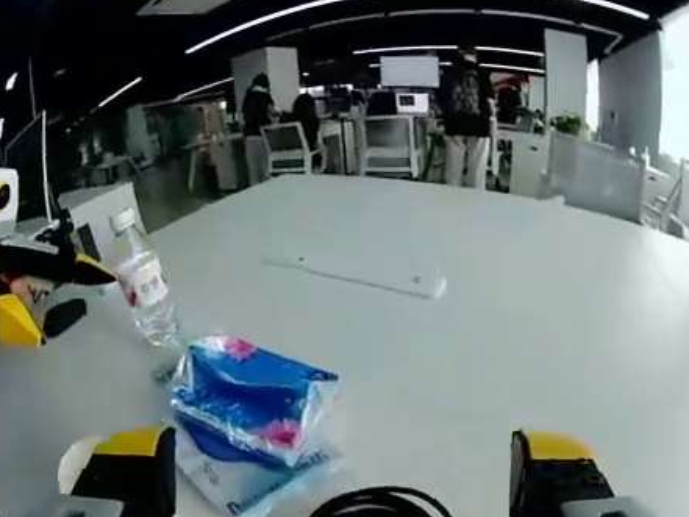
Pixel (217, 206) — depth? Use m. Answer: 0.909 metres
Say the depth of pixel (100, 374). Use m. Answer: 0.313 metres
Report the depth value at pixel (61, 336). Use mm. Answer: 383 millimetres
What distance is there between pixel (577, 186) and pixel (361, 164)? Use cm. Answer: 179.2 centimetres
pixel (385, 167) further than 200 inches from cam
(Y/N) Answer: N
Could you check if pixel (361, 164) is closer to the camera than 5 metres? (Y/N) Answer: Y
